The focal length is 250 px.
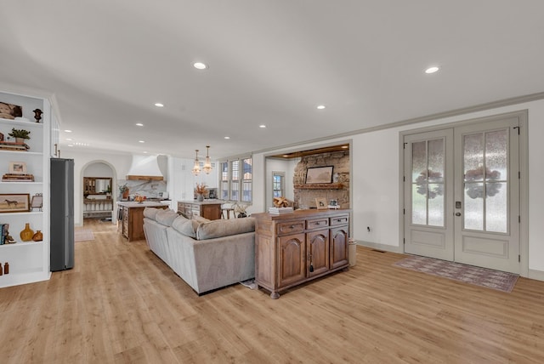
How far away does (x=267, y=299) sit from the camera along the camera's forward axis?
289 cm

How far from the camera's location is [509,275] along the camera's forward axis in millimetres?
3648

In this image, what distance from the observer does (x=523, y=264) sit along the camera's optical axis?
11.8ft

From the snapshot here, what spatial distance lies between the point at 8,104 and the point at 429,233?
22.6 feet

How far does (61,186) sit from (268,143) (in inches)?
192

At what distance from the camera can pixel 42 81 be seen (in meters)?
3.11

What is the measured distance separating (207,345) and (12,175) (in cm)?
351

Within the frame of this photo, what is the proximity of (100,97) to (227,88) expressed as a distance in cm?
195

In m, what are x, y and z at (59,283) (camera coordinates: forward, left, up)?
(3.37, 2.92, -1.39)

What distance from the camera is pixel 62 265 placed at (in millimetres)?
3863

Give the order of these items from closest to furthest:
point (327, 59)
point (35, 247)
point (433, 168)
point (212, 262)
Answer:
point (327, 59) → point (212, 262) → point (35, 247) → point (433, 168)

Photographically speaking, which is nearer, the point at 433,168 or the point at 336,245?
the point at 336,245

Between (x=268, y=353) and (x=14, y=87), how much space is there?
449 centimetres

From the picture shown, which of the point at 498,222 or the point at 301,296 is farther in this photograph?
the point at 498,222

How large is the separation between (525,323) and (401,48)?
291 centimetres

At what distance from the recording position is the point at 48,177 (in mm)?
3551

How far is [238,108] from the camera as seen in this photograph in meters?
4.13

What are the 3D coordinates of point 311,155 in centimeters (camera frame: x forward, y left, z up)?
(842, -135, 92)

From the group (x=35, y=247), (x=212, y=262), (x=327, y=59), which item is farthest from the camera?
(x=35, y=247)

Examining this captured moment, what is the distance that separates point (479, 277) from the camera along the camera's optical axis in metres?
3.57

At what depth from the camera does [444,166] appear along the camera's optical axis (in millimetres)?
4344

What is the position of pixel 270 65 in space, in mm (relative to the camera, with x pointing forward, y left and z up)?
(2686, 14, 1266)
